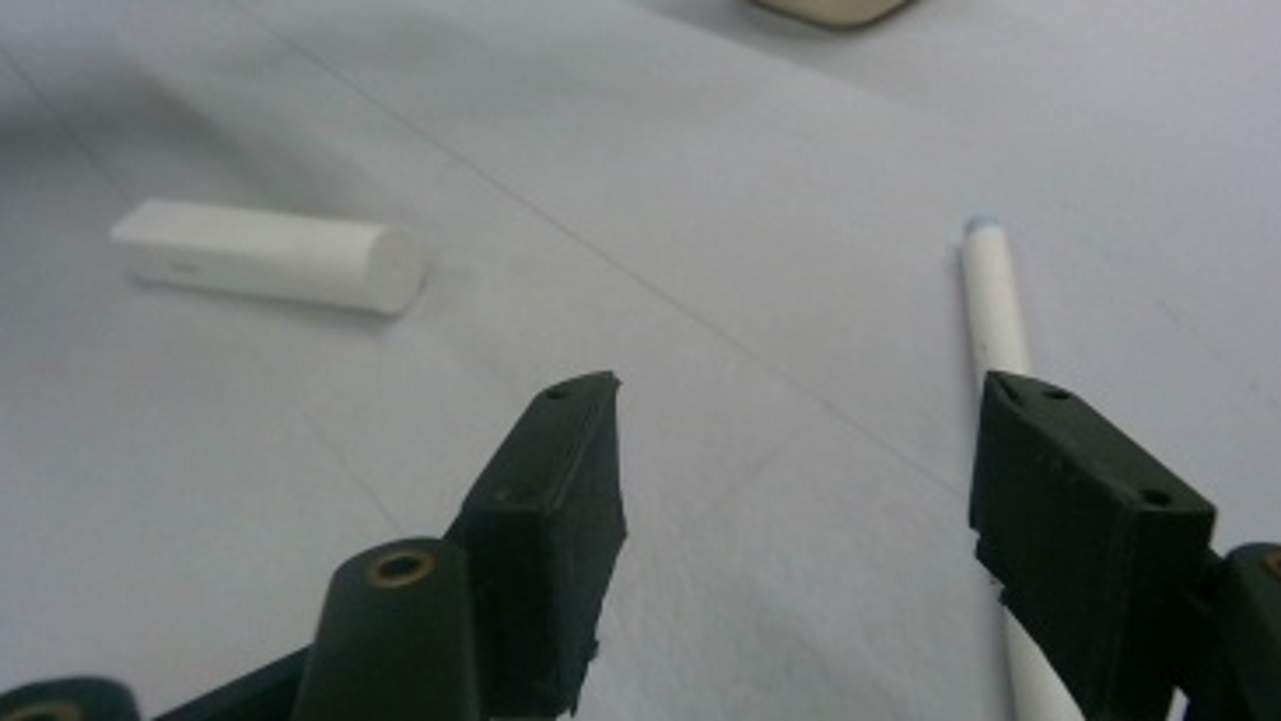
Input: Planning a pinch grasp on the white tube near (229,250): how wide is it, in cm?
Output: approximately 2.4cm
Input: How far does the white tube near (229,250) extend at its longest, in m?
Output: approximately 0.091m
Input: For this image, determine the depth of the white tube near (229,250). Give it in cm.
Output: approximately 20.9cm
